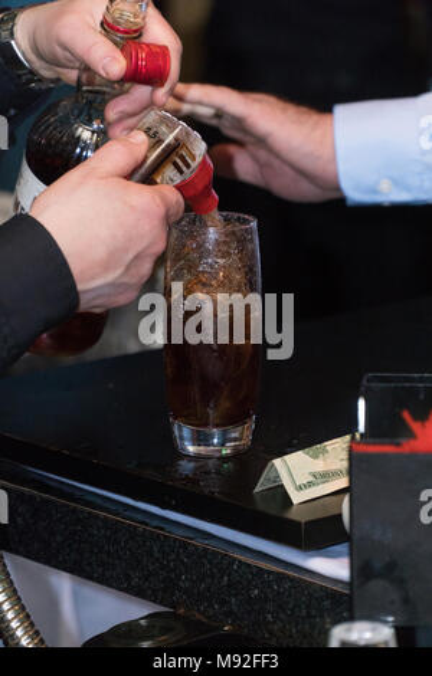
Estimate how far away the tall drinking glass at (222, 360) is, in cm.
100.3
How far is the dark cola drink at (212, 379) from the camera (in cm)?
100.5
